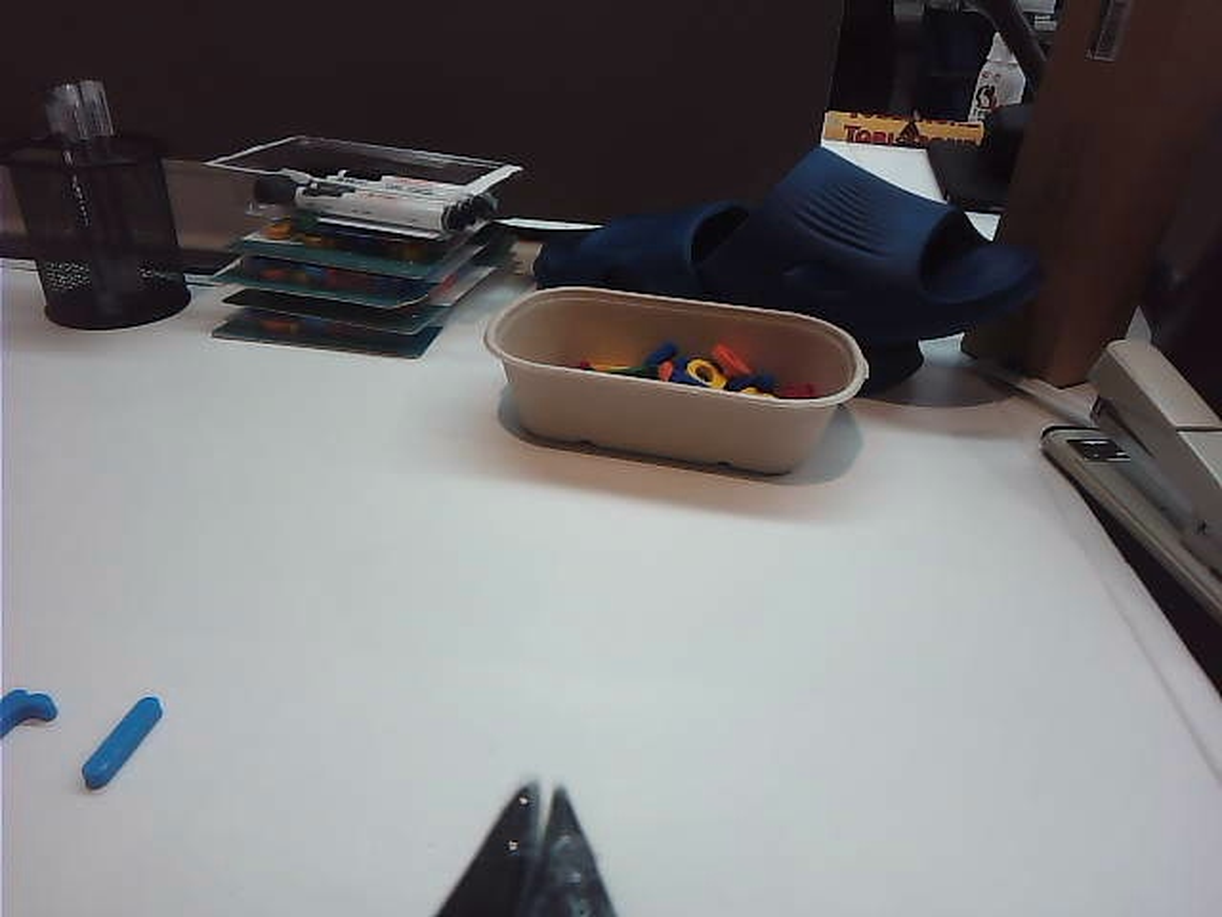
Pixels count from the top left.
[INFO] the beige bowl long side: 167 mm
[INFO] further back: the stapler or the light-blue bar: the stapler
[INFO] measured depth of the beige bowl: 425 mm
